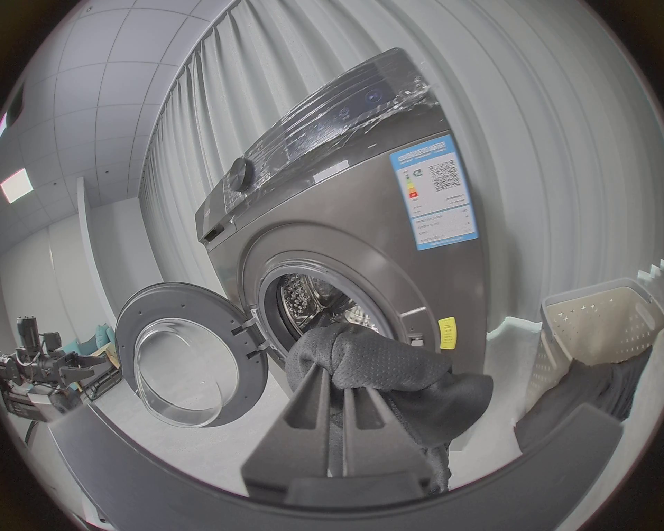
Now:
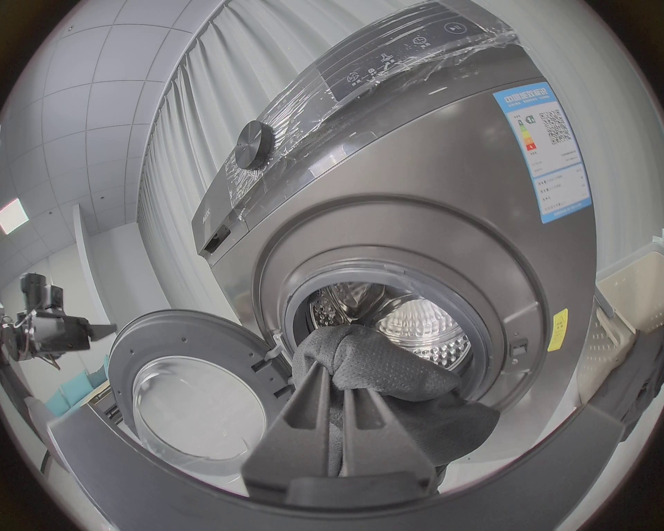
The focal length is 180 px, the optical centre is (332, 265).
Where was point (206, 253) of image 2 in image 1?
[205, 241]
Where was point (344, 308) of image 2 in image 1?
[318, 296]
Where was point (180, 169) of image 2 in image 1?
[185, 153]
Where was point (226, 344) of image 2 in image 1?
[214, 311]
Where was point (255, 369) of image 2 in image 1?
[234, 333]
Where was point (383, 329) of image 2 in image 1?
[350, 318]
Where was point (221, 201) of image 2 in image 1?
[219, 206]
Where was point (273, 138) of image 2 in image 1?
[253, 172]
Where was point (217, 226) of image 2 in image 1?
[215, 224]
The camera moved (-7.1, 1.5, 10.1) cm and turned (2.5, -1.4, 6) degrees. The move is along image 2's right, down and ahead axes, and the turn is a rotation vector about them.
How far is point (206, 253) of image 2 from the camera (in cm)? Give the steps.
In image 1: (205, 241)
Lens distortion: too large to triangulate
Depth ≈ 35.3 cm
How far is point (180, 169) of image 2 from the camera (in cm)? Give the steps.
In image 1: (185, 153)
Lens distortion: too large to triangulate
Depth ≈ 115.8 cm
